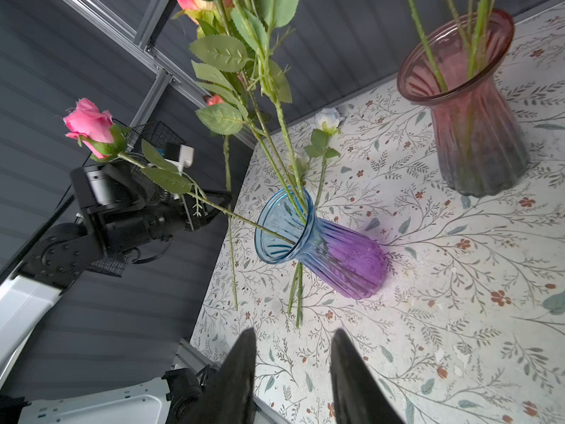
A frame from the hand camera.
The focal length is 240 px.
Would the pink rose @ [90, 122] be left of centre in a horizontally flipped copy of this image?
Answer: no
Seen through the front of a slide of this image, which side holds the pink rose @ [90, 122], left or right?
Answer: left
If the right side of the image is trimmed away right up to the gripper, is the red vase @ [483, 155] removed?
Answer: yes
